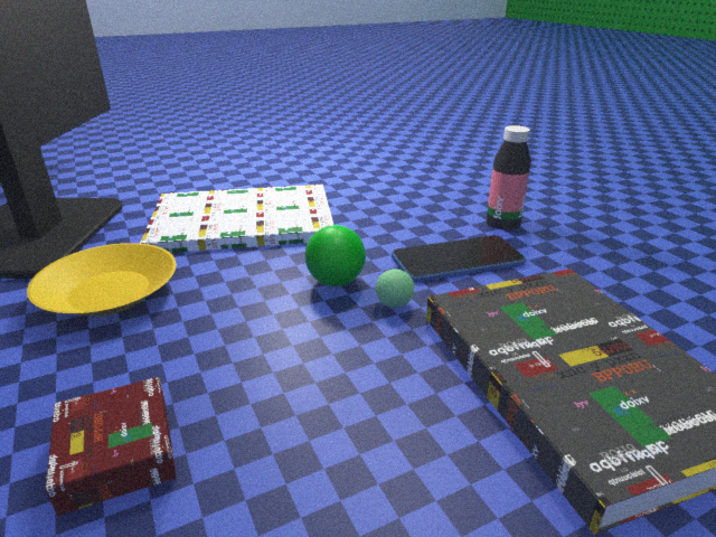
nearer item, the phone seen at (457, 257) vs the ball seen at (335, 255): The ball.
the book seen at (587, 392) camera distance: 39.7 centimeters.
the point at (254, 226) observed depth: 67.9 centimeters.
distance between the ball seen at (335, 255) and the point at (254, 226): 18.2 centimeters.
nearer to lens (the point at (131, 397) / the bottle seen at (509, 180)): The point at (131, 397).
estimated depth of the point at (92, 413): 37.9 centimeters.
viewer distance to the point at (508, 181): 67.2 centimeters.
